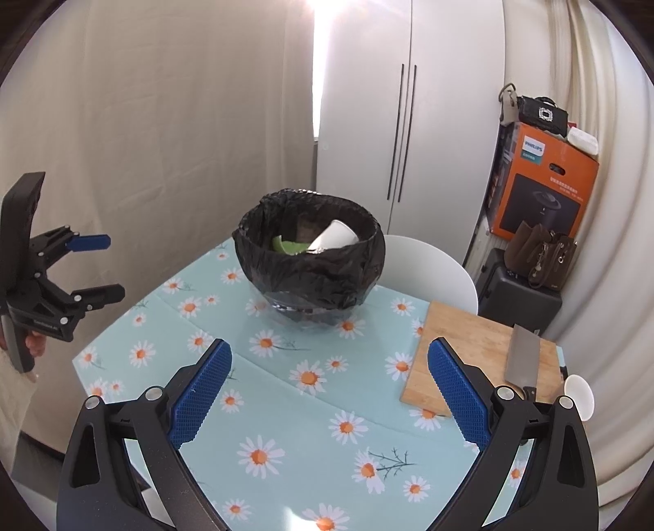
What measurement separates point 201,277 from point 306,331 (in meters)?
0.313

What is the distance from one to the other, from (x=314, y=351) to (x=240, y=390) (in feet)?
0.477

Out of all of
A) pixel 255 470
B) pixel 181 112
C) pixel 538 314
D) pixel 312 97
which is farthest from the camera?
pixel 312 97

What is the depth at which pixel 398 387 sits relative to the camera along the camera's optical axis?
371mm

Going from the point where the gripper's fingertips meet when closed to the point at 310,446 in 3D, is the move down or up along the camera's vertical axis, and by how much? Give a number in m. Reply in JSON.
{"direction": "down", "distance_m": 0.208}

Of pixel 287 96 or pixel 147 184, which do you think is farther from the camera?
pixel 287 96

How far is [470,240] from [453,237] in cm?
10.3

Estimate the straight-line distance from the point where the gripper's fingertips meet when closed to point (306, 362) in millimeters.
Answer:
305

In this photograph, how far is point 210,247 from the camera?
937mm

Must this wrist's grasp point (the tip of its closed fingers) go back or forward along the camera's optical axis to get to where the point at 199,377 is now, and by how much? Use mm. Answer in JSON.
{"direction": "back", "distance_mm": 50}

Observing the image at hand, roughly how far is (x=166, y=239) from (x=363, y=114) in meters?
1.144

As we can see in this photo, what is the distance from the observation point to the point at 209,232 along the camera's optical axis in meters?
0.909

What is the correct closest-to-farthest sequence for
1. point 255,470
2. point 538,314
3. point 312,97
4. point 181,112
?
point 255,470, point 181,112, point 538,314, point 312,97

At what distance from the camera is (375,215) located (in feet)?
4.821

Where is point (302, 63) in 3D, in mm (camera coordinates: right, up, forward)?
(-120, 1073, 966)

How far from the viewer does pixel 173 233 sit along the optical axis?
74.6cm

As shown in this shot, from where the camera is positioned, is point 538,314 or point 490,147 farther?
point 490,147

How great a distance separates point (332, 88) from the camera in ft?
3.774

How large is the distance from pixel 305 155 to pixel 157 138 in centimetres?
91.7

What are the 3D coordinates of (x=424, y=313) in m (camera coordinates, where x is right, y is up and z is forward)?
(0.214, -0.091, 0.512)

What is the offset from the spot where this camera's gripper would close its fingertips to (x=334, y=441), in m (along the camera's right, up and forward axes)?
(0.012, -0.204, 0.169)

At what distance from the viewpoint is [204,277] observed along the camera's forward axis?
577mm

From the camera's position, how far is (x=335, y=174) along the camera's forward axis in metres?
1.444

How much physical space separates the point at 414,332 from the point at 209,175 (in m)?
0.838

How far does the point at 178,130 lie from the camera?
24.12 inches

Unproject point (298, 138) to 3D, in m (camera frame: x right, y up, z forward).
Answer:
(-0.147, 0.716, 1.215)
